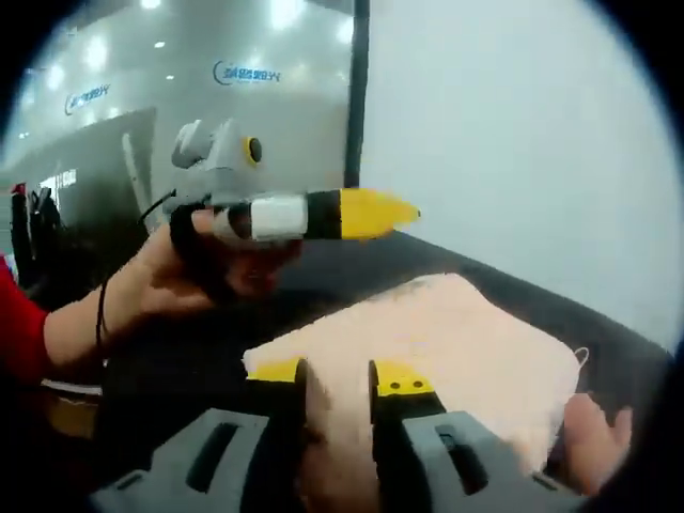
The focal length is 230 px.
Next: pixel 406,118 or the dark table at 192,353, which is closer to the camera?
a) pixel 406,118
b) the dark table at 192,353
b) the dark table at 192,353
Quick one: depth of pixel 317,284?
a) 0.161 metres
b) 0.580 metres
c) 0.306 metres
c) 0.306 metres
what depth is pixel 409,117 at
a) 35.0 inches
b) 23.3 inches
b) 23.3 inches
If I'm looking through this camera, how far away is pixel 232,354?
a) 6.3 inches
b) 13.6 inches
a) 6.3 inches
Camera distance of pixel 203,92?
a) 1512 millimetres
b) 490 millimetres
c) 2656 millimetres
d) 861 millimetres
b) 490 millimetres
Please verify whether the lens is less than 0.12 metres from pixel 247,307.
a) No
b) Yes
a) No
